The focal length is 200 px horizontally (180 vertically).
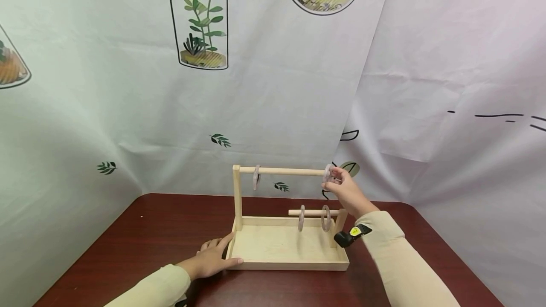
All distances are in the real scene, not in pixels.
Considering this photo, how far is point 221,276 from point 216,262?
8.0 cm

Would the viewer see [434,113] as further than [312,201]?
No

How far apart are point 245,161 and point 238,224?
0.684ft

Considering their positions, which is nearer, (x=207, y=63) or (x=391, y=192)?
(x=207, y=63)

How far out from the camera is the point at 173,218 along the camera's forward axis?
0.60 meters

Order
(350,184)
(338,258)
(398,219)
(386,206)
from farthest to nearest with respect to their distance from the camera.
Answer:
1. (386,206)
2. (398,219)
3. (338,258)
4. (350,184)

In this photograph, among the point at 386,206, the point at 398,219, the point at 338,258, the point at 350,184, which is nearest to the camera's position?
the point at 350,184

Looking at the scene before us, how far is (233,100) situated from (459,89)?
0.56 meters

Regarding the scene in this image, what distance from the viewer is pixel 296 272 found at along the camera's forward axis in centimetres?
47.8

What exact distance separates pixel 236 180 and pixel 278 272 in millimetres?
268

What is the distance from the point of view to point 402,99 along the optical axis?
0.54 metres

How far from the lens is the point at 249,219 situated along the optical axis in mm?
598

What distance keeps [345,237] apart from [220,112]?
17.48 inches

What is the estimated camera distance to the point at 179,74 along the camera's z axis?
1.544ft

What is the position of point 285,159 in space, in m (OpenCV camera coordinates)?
(0.026, 0.019, 0.636)

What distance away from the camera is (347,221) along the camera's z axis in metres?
0.50

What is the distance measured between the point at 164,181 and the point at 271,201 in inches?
15.08

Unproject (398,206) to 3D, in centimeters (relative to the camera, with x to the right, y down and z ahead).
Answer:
(42.5, 20.5, 69.1)

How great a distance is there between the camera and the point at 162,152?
0.59 metres

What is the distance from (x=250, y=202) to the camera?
0.75m

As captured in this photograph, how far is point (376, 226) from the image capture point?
360 mm

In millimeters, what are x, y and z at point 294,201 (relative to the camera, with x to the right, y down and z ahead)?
(67, 197, 737)

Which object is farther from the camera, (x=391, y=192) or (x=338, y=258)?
(x=391, y=192)
